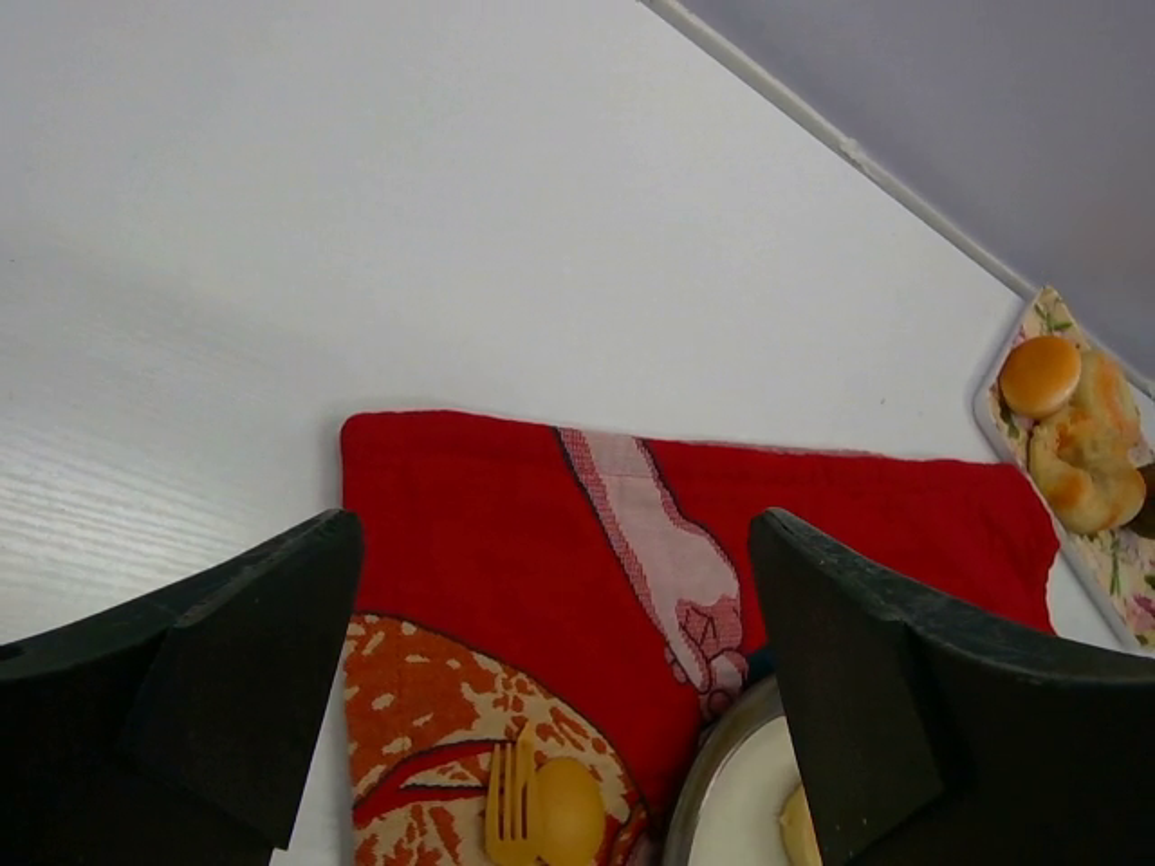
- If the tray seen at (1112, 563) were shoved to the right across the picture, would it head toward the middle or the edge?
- The edge
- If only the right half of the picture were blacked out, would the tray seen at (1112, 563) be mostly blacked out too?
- Yes
